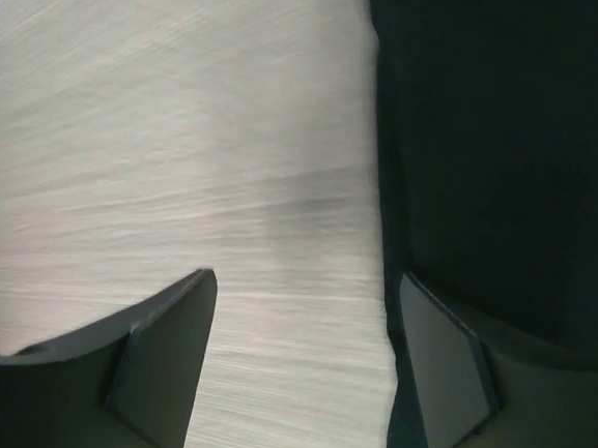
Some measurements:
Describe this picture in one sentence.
Two dark gripper fingers reach in from the bottom of the view over a pale, streaked surface, with a piece of black material covering the right side.

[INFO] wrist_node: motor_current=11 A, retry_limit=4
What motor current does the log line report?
The log line reports a motor current of 11 A.

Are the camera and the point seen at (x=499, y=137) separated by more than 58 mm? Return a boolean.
True

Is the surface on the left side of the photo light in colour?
Yes, the surface on the left is light.

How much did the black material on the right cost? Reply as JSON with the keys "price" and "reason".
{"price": null, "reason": "The photo does not show what it cost."}

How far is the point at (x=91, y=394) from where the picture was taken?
68 mm

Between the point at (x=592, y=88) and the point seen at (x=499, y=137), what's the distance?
27 mm

